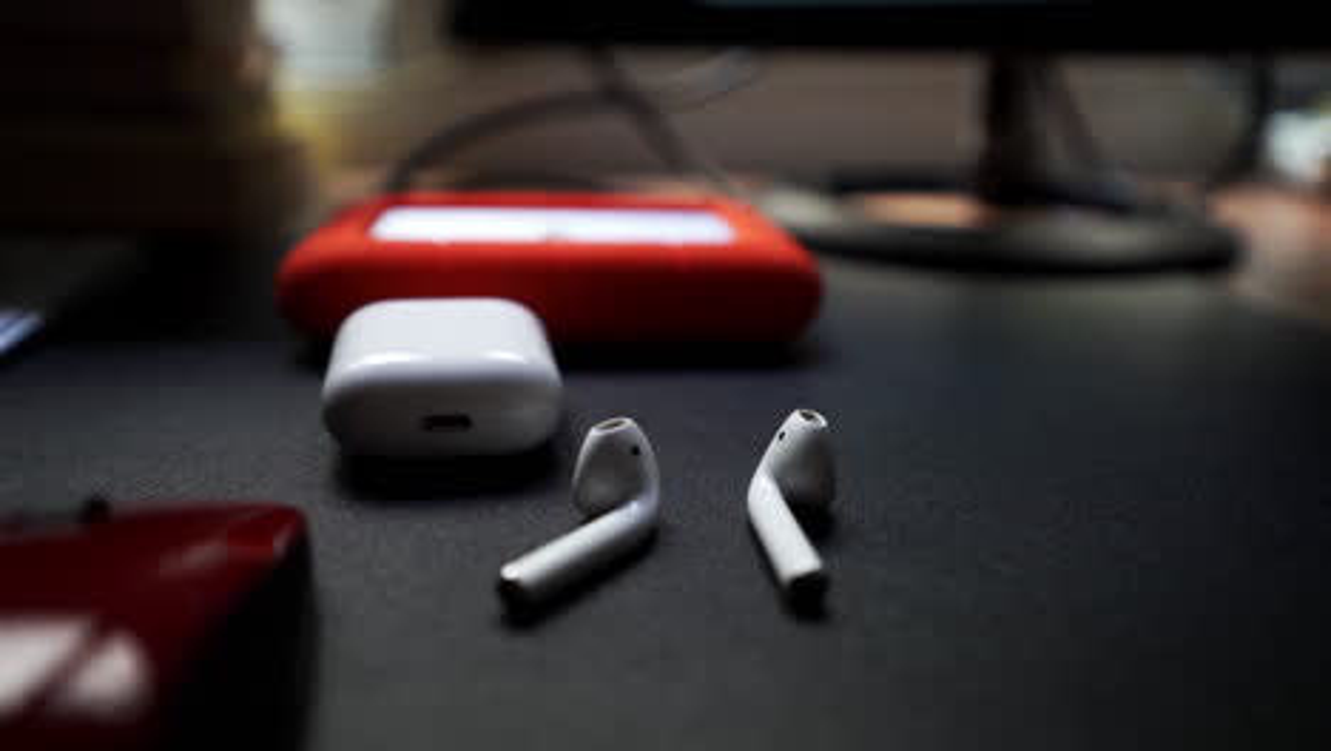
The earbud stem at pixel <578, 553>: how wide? approximately 0.7cm
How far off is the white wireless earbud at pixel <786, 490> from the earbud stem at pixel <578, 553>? approximately 4.2cm
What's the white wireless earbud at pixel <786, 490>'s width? approximately 1.4cm
